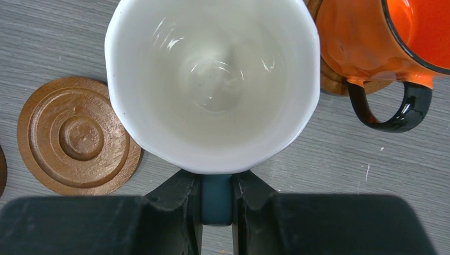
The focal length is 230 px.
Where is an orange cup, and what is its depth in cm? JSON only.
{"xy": [384, 36], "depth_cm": 11.4}
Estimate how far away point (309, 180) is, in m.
0.217
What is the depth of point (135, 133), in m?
0.088
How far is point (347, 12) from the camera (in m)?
0.134
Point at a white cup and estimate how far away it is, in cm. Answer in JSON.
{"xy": [213, 60], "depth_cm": 11.5}
